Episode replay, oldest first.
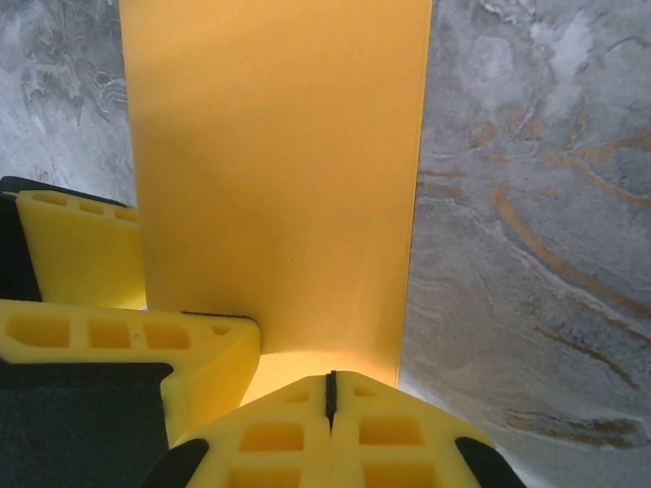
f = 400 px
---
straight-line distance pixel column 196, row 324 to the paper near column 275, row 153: 5 cm
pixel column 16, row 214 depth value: 12 cm
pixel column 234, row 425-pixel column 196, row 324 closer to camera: pixel column 234, row 425
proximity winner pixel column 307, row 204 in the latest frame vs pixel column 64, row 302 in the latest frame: pixel column 307, row 204 in the latest frame
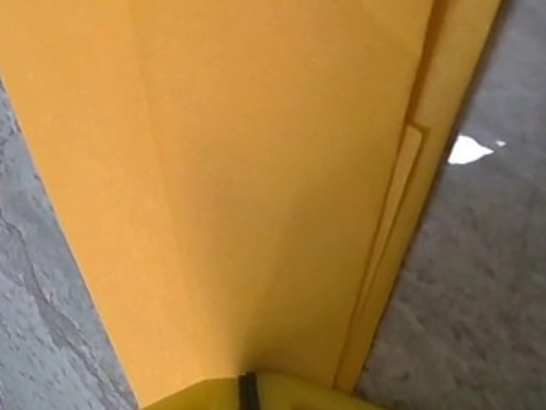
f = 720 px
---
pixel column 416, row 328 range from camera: 8 cm
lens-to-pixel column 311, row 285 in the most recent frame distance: 8 cm
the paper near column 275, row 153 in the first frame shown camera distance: 11 cm
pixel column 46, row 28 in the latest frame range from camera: 10 cm
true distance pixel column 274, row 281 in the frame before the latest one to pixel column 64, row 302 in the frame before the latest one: 8 cm
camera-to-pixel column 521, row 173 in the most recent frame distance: 6 cm
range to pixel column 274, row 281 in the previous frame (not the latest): 11 cm
